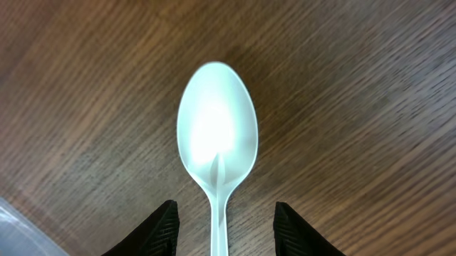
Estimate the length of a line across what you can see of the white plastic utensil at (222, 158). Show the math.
Real size ~ 3.6 cm
Edges: (181, 158), (254, 158)
Size in the image = 254 - 181 = 73 px
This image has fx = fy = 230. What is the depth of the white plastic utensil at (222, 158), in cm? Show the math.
Depth = focal length * real size / size in the image = 230 * 3.6 / 73 = 11.3 cm
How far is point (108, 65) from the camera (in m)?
0.115
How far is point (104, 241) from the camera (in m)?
0.137
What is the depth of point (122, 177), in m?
0.127
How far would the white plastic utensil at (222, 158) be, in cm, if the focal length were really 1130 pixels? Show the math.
Depth = focal length * real size / size in the image = 1130 * 3.6 / 73 = 55.7 cm
